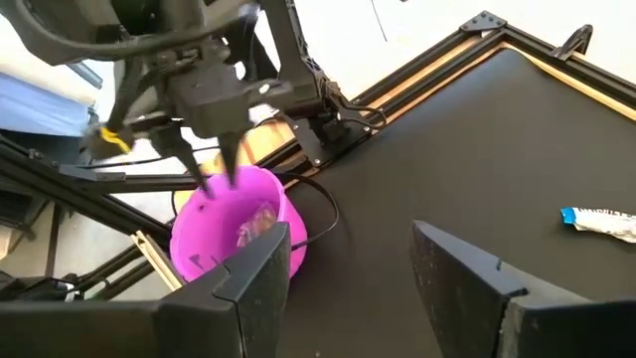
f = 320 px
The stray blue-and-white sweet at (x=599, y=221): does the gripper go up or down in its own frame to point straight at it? Down
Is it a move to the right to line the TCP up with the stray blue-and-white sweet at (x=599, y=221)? Yes
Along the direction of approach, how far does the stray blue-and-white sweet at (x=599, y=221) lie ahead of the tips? About 25 cm
